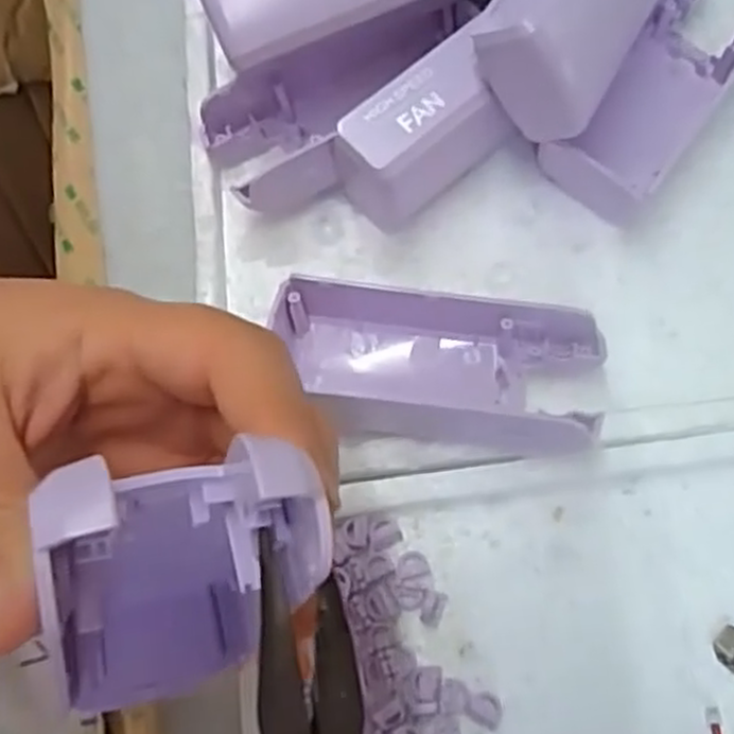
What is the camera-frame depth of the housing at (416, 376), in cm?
27.0
